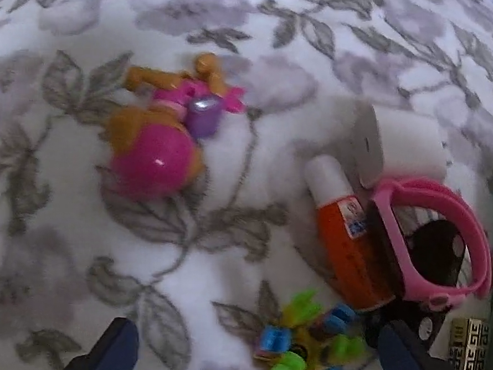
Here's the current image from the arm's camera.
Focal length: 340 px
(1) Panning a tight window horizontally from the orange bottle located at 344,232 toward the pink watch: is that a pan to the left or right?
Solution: right
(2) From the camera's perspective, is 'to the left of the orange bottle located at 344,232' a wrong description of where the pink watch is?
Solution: yes
